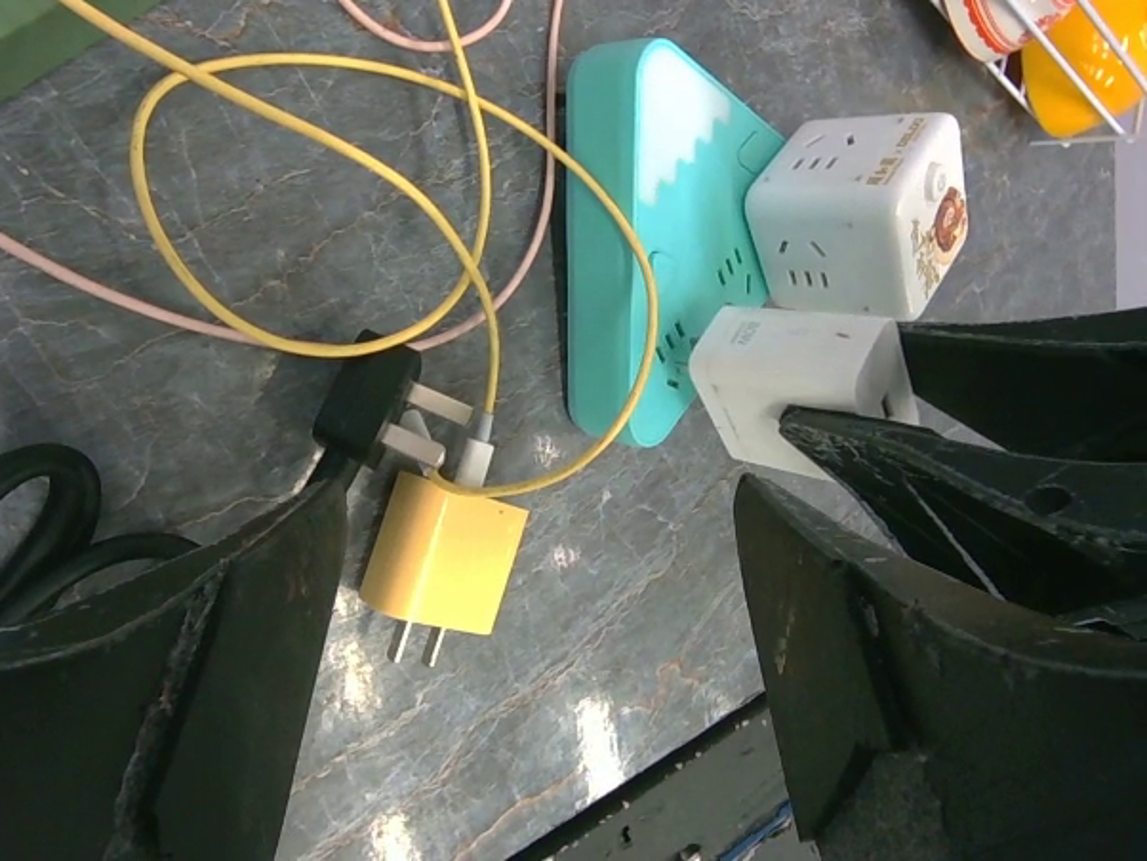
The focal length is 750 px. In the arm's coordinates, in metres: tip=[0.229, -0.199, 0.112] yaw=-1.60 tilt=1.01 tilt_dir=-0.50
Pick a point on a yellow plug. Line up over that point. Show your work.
Yellow plug: pixel (446, 547)
Going straight down, the gripper lands at: (382, 467)
Offset right in the picture: about 0.019 m
Offset up in the picture: about -0.024 m
Picture right, in the arm's axes = (cos(yaw), sin(yaw)) = (cos(-1.60), sin(-1.60)) = (-0.029, -1.000)
Picture up, in the arm's axes = (-sin(yaw), cos(yaw)) = (1.000, -0.029)
Move = offset right * picture right + offset up * picture up = 0.019 * (-0.029, -1.000) + (-0.024) * (1.000, -0.029) = (-0.025, -0.018) m
Goal = tip + move = (0.229, -0.199) + (-0.025, -0.018) = (0.204, -0.217) m
Length of the move = sqrt((-0.025)^2 + (-0.018)^2) = 0.031 m
Lined up before moving (within 0.02 m)? 0.031 >= 0.02, so no
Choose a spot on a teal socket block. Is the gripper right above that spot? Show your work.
Teal socket block: pixel (675, 147)
Going straight down, the gripper lands at: (382, 467)
Offset right in the picture: about 0.092 m
Offset up in the picture: about 0.101 m
Picture right, in the arm's axes = (cos(yaw), sin(yaw)) = (cos(-1.60), sin(-1.60)) = (-0.029, -1.000)
Picture up, in the arm's axes = (-sin(yaw), cos(yaw)) = (1.000, -0.029)
Move = offset right * picture right + offset up * picture up = 0.092 * (-0.029, -1.000) + 0.101 * (1.000, -0.029) = (0.098, -0.095) m
Goal = tip + move = (0.229, -0.199) + (0.098, -0.095) = (0.327, -0.294) m
Length of the move = sqrt(0.098^2 + (-0.095)^2) = 0.136 m
Lined up (within 0.02 m)? 0.136 >= 0.02, so no
